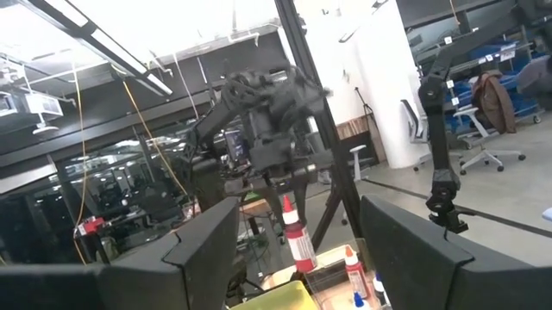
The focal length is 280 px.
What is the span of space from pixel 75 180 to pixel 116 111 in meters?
1.22

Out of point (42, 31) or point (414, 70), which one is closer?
point (42, 31)

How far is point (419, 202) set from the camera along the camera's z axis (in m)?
2.95

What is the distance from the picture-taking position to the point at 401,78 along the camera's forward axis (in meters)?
4.24

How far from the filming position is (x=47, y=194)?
4.16m

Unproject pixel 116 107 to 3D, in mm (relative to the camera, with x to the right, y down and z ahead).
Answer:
(-2508, -789, 4325)

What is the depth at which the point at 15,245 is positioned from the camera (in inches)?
158.05

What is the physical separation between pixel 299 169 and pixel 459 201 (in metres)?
2.99

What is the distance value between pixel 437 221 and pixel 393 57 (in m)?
4.09

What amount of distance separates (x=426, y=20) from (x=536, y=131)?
2386 millimetres

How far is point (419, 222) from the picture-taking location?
7.9 cm

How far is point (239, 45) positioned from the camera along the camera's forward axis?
4527mm

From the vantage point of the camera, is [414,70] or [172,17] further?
[414,70]

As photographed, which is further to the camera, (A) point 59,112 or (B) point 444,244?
(A) point 59,112

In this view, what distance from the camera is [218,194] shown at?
65.4 cm

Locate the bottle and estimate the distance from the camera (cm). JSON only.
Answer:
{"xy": [297, 244], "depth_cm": 43.7}

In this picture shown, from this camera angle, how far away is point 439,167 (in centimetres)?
74.6

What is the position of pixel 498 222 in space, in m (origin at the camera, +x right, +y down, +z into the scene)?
(1.757, 0.518, 2.204)
